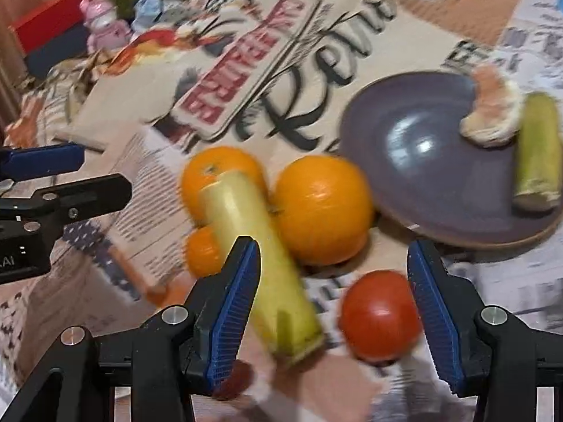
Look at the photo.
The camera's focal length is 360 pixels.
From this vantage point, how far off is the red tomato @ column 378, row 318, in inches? The red tomato @ column 378, row 318 sits about 6.2 inches away.
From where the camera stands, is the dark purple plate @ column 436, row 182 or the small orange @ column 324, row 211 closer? That's the small orange.
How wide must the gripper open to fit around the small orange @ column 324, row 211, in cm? 5.5 centimeters, roughly.
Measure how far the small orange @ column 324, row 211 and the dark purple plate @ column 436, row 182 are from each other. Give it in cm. I'd say 10.5 centimeters.
